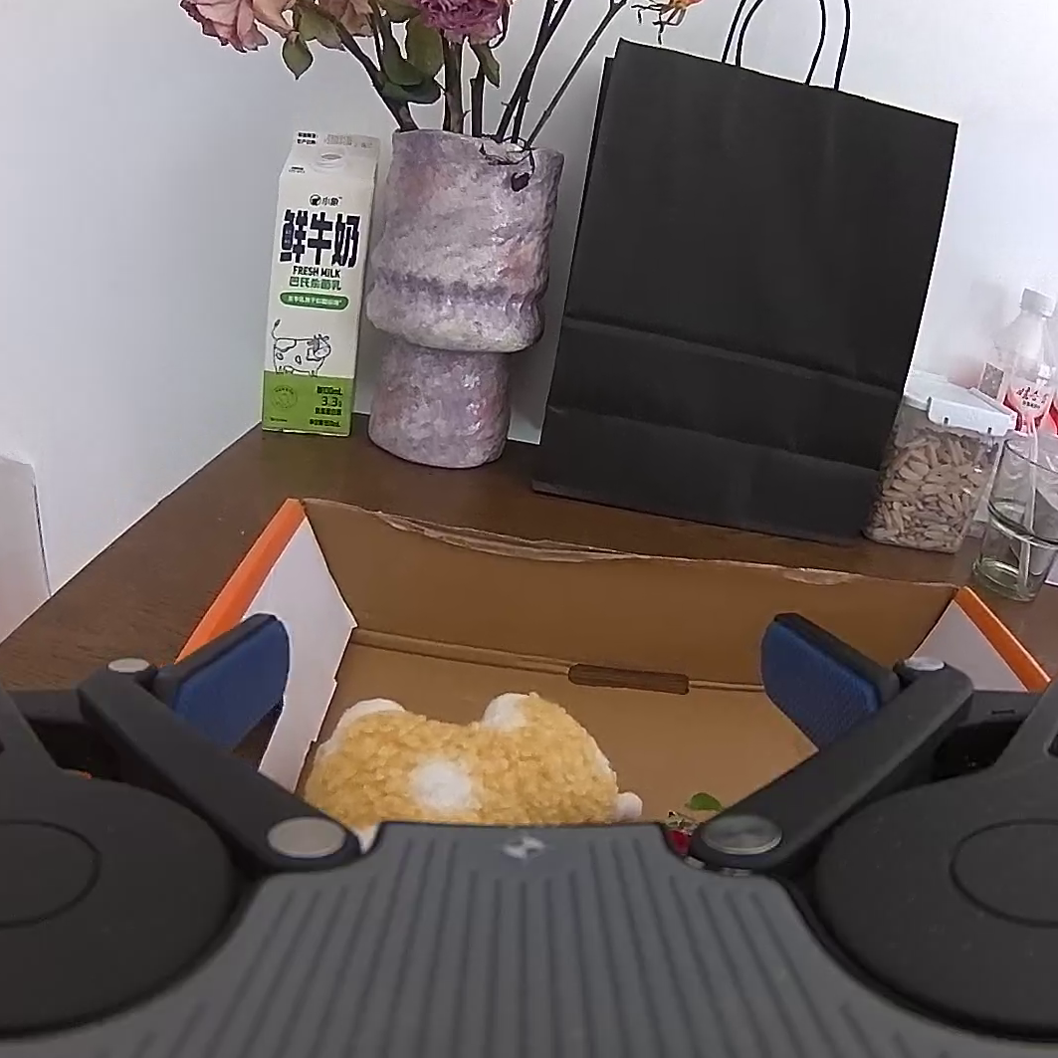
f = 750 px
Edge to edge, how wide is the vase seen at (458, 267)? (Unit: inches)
about 5 in
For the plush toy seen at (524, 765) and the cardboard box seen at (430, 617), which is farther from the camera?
the cardboard box
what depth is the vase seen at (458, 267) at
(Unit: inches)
about 19 in
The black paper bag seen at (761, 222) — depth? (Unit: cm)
about 48 cm
